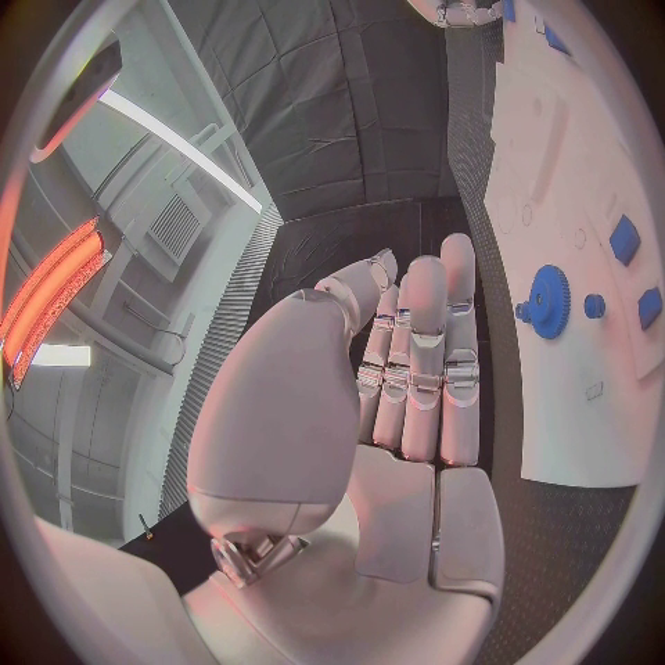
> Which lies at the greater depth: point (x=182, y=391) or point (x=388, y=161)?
point (x=182, y=391)
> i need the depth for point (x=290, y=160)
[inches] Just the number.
38.6
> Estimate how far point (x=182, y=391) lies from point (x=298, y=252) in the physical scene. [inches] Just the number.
44.8
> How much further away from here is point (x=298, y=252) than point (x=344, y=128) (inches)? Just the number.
12.9
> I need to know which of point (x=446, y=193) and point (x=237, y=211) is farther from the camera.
point (x=237, y=211)
